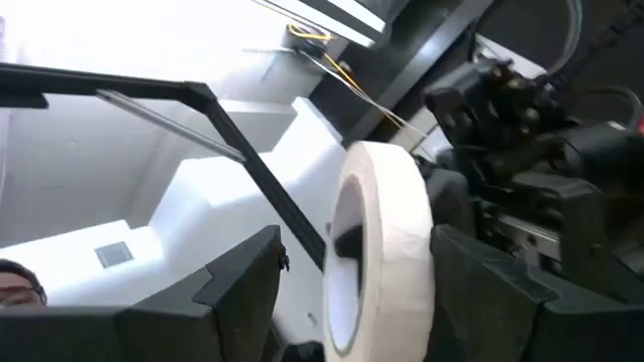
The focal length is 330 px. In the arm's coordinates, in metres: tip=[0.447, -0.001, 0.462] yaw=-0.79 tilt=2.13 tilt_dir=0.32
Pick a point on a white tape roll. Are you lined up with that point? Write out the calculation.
White tape roll: pixel (378, 306)
Where the gripper would land if it went straight down: (389, 276)
Gap right in the picture ≈ -0.008 m
Gap up in the picture ≈ 0.003 m
Picture right, in the arm's axes = (cos(yaw), sin(yaw)) = (cos(-0.79), sin(-0.79)) = (0.704, -0.710)
Picture up, in the arm's axes = (-sin(yaw), cos(yaw)) = (0.710, 0.704)
Move = gap right · picture right + gap up · picture up = -0.008 · (0.704, -0.710) + 0.003 · (0.710, 0.704) = (-0.004, 0.008) m
Target = tip + move = (0.447, -0.001) + (-0.004, 0.008) = (0.443, 0.007) m
Distance to move = √((-0.004)² + 0.008²) = 0.009 m
Lined up (within 0.02 m)? 0.009 < 0.02, so yes
